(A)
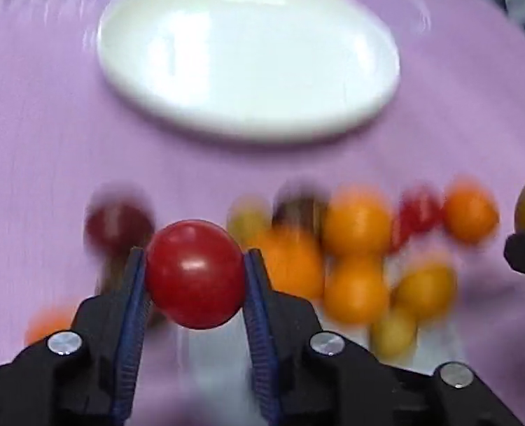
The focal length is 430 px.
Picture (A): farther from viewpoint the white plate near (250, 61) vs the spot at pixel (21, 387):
white plate near (250, 61)
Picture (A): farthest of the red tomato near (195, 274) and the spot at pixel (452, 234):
spot at pixel (452, 234)
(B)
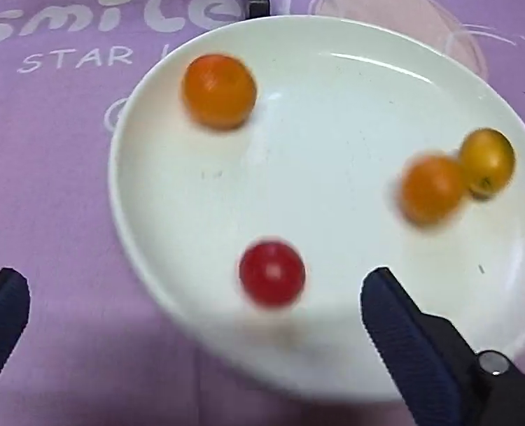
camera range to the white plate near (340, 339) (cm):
18.6
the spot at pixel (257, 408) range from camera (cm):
17.2
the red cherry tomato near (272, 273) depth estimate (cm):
17.6
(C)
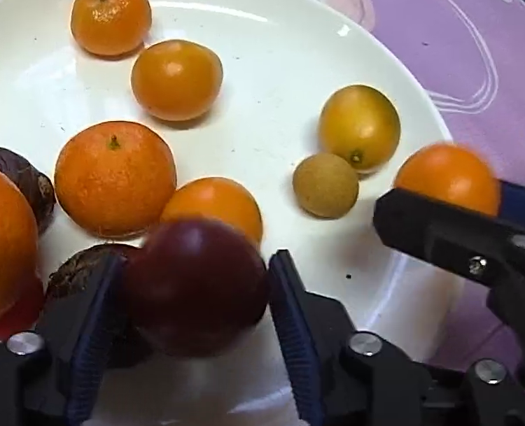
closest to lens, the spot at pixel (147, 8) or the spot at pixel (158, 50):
spot at pixel (158, 50)
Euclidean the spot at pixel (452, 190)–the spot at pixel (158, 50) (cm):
12.7
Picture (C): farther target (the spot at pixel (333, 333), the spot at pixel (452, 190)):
spot at pixel (452, 190)
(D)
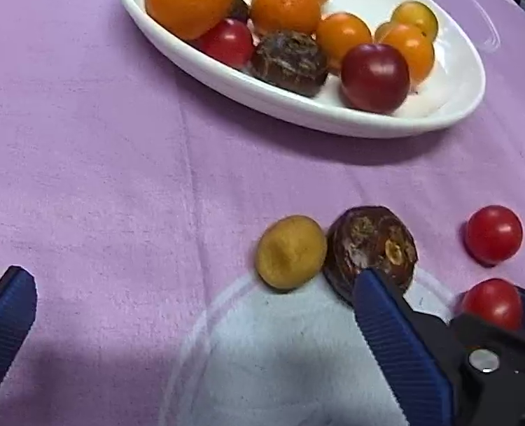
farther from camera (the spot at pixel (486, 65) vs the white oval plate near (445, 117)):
spot at pixel (486, 65)
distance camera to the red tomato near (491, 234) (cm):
18.8
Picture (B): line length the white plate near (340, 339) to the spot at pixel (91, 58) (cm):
24.3
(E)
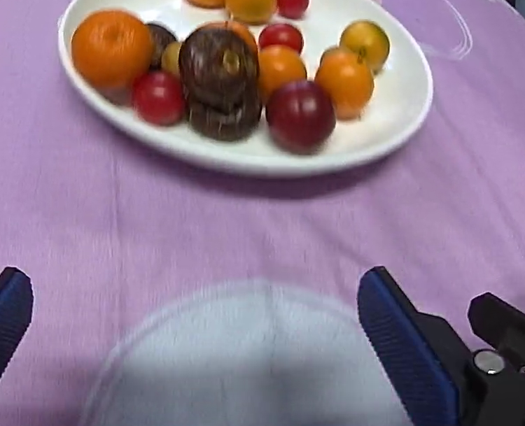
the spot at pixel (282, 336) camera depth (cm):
18.7
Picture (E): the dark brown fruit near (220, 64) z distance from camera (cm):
20.6
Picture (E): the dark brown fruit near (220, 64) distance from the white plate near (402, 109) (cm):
12.8
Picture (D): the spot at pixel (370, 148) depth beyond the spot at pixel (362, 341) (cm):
6.4
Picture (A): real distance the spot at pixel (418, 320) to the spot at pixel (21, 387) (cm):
20.1
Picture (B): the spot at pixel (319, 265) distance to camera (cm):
20.9
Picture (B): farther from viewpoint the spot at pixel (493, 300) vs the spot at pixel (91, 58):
spot at pixel (91, 58)
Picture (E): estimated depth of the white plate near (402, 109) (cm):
26.5
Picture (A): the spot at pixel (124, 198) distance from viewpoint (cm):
21.4
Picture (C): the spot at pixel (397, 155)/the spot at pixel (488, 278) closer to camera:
spot at pixel (488, 278)
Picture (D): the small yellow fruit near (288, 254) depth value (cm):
15.1
